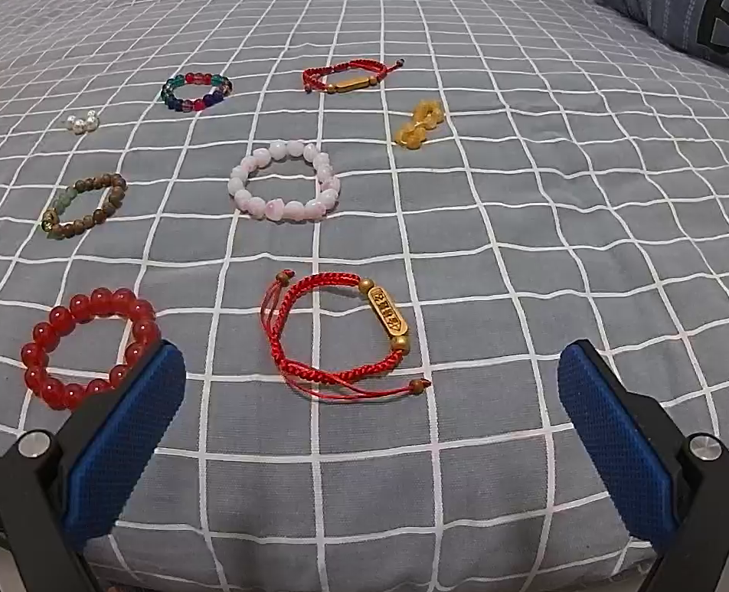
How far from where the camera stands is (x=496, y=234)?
0.259 m

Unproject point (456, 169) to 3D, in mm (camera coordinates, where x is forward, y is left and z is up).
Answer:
(296, -60, 82)

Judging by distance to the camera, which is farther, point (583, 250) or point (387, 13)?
point (387, 13)

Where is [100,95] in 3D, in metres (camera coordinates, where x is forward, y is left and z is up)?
(0.360, 0.249, 0.175)

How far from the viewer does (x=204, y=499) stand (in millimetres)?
174

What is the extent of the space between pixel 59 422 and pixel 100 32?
0.543 m

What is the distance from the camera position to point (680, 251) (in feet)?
0.814

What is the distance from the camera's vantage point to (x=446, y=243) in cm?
25.5

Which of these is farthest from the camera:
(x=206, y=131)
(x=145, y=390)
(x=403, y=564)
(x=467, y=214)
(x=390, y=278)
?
(x=206, y=131)

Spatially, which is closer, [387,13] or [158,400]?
[158,400]

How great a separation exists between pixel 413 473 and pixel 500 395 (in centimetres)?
5.0

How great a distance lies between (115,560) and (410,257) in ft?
0.701

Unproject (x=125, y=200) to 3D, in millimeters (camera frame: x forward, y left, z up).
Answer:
(274, 156, 57)

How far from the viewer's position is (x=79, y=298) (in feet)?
0.713

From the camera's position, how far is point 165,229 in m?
0.258

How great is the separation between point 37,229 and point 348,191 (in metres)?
0.212

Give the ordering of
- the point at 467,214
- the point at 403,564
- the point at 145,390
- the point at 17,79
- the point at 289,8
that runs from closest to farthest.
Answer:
1. the point at 145,390
2. the point at 403,564
3. the point at 467,214
4. the point at 17,79
5. the point at 289,8

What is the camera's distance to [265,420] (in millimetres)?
192

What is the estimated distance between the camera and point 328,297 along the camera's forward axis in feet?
0.757

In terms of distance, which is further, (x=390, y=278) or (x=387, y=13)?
(x=387, y=13)

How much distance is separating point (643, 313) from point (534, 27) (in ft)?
1.390

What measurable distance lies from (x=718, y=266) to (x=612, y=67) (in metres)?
0.267

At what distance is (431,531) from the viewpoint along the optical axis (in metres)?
0.173
